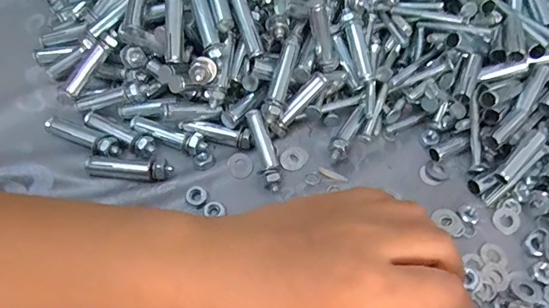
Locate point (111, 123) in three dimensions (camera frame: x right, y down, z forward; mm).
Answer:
(-114, -21, 291)

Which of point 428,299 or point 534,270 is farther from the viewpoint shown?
point 534,270

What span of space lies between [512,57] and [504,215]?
10.6 centimetres

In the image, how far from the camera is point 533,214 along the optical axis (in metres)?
0.269

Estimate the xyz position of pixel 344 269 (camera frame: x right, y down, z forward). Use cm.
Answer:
(2.9, 4.7, 17.0)

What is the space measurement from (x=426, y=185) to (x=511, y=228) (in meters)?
0.057

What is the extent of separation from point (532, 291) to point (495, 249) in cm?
2.9

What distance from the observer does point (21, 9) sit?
35.1 cm

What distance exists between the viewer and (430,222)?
19.8 centimetres

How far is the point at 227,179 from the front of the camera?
0.894ft

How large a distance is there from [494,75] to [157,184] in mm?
242

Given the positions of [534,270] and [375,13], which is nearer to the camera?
[534,270]

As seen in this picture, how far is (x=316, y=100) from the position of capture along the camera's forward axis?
28.8cm

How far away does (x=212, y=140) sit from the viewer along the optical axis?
0.940ft

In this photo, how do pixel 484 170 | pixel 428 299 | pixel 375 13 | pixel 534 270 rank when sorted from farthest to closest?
pixel 375 13, pixel 484 170, pixel 534 270, pixel 428 299

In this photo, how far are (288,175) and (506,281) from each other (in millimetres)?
145

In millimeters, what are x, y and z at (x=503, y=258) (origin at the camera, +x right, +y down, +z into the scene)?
(140, 64, 255)

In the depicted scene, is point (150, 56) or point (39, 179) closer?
point (39, 179)

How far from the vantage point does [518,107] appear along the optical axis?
28.5 cm

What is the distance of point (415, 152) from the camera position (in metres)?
0.294

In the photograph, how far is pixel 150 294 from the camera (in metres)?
0.178

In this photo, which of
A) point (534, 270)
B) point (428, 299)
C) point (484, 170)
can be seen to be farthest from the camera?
point (484, 170)

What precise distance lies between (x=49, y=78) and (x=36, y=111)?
2.8cm
